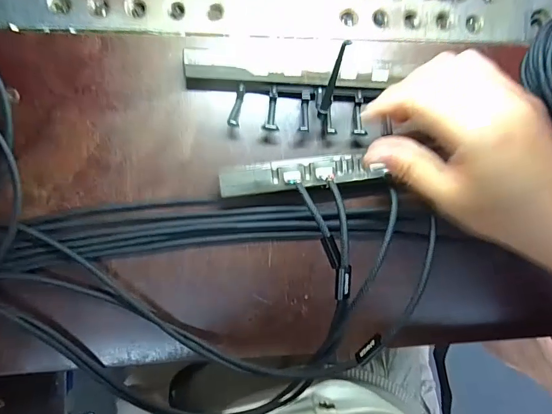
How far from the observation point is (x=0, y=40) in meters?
0.258

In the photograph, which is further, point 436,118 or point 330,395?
point 330,395

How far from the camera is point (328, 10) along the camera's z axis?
0.898ft

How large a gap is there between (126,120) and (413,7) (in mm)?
223

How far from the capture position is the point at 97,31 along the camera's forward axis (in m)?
0.260

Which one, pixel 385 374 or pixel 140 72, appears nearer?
pixel 140 72

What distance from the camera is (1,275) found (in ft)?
0.815

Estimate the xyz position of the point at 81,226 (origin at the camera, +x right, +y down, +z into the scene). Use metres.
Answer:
(-0.134, 0.013, 0.266)

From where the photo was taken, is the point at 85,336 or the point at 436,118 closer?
the point at 436,118

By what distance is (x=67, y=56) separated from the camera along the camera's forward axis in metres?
0.260

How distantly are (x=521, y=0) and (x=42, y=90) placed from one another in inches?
13.95

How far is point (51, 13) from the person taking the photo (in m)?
0.259

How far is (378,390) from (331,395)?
11.1cm

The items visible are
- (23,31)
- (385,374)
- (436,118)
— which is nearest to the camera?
(436,118)

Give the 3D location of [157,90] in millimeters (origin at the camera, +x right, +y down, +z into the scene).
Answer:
(-80, -80, 263)

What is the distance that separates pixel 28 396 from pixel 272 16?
64.9cm

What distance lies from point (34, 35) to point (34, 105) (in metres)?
0.046

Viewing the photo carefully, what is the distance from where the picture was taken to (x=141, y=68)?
10.29 inches

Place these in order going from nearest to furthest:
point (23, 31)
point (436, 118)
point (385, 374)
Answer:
1. point (436, 118)
2. point (23, 31)
3. point (385, 374)

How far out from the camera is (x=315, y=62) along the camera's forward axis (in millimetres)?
254

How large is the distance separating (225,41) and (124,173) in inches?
4.51

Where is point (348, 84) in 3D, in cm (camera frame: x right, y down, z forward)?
(5.0, -8.4, 25.6)

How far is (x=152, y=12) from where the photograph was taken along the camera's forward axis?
26.3cm
